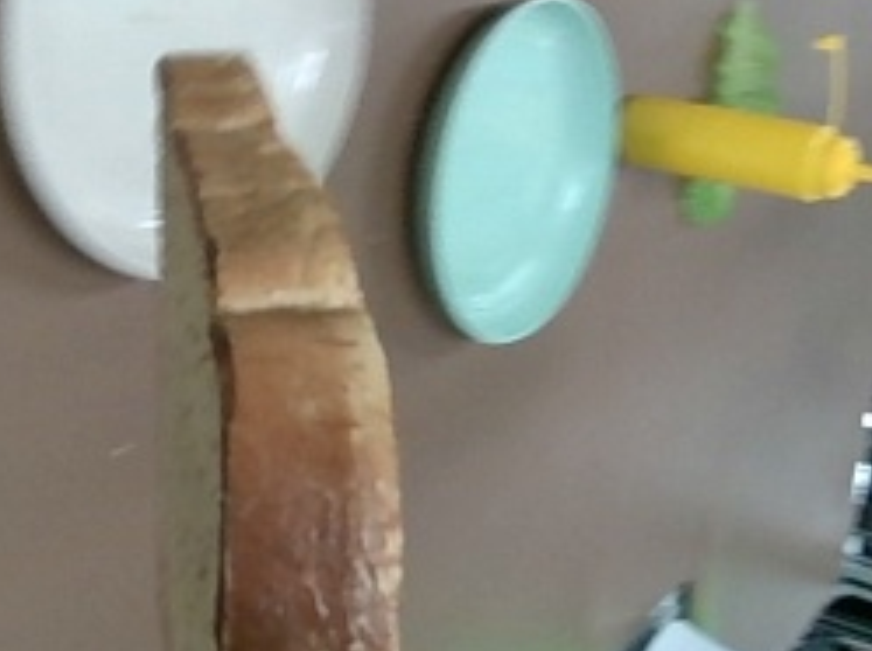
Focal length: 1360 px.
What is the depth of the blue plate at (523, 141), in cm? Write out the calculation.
Physical size ≈ 19.7 cm
Opposite edges: (520, 5), (520, 337)
Apparent size = 337 - 5 = 332 px
Depth = focal length × physical size / apparent size = 1360 × 19.7 / 332 = 80.7 cm
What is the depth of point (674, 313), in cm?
109.0
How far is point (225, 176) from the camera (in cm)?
15.5
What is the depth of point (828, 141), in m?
0.84
